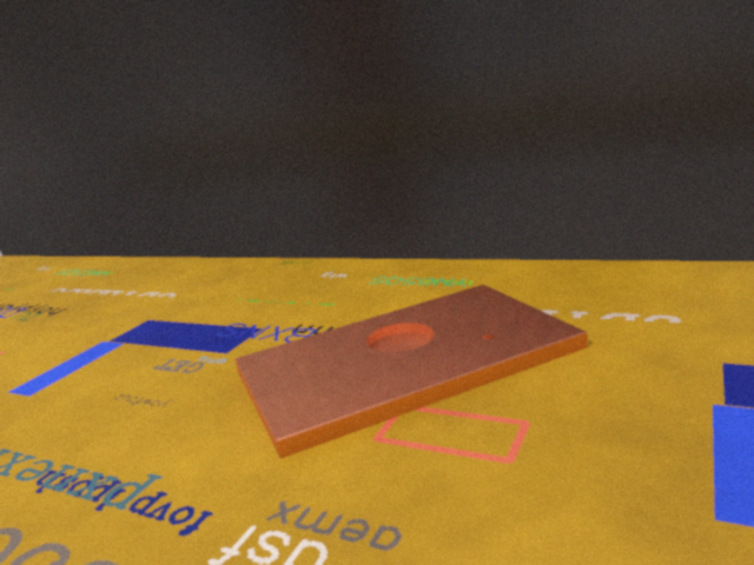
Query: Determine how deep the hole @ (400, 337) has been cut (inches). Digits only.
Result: 0.2
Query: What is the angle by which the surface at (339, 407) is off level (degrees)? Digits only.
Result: 0
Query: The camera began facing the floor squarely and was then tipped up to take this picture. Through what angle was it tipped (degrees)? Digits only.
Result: 71
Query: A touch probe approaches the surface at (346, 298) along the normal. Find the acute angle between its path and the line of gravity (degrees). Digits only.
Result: 0
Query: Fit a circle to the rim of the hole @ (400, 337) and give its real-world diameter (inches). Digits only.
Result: 1.3
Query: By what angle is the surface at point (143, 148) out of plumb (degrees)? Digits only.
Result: 0
